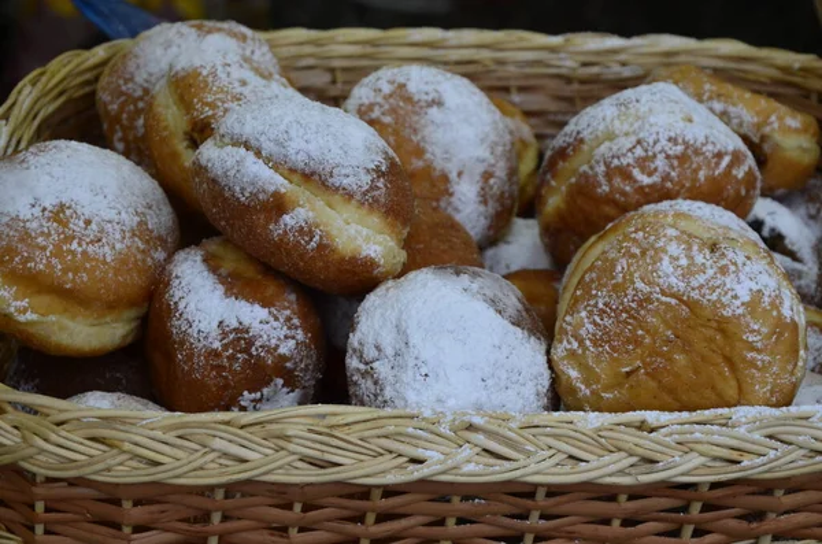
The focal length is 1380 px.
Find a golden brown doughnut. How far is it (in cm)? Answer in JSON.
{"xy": [677, 315], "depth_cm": 49.3}
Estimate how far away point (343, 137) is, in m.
0.519
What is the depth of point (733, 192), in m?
0.575
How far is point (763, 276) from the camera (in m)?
0.496
